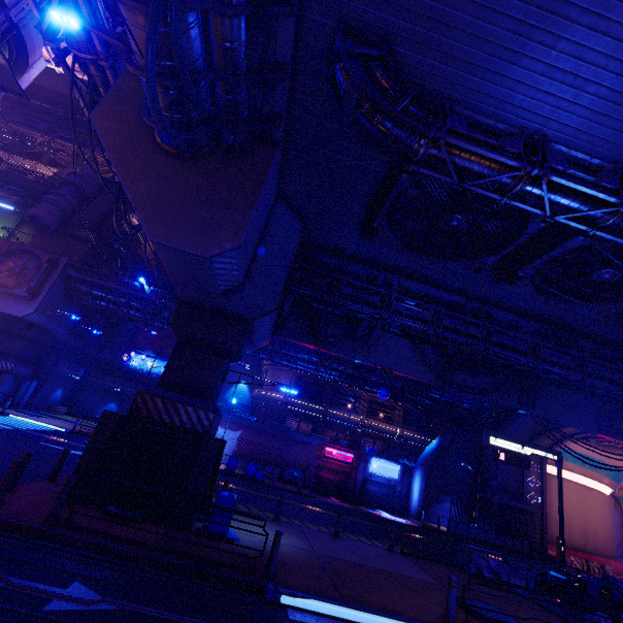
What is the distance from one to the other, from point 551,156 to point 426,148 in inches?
115

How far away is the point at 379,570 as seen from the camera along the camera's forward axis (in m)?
11.8

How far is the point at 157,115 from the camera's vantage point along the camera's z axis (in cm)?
712

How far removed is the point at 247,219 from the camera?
10.1 m

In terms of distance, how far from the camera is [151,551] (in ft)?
26.7

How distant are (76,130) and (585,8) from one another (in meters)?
75.5

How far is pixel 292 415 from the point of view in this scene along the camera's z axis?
136 ft

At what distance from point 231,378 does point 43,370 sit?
2590cm

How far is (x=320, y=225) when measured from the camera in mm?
15385

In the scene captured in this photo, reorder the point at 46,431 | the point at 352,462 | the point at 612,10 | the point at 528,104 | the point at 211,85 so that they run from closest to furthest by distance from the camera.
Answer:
the point at 612,10 → the point at 528,104 → the point at 211,85 → the point at 46,431 → the point at 352,462

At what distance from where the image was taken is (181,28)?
747 centimetres

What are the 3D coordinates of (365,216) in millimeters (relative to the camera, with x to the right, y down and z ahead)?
(2307, -4056, 14029)

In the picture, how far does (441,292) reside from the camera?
17.5 metres

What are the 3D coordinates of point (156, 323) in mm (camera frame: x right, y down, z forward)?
(-15038, 1150, 32097)

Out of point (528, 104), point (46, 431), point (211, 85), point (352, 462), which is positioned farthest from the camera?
point (352, 462)

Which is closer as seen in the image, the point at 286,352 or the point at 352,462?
the point at 286,352

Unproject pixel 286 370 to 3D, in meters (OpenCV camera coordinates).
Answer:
(-3.30, 7.79, 43.37)

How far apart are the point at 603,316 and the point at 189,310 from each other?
17.4 metres

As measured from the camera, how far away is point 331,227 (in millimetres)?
15303

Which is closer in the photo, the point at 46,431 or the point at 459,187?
the point at 459,187

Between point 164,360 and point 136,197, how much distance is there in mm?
42217

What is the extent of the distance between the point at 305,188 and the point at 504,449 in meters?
19.5

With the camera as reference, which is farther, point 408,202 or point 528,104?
point 408,202
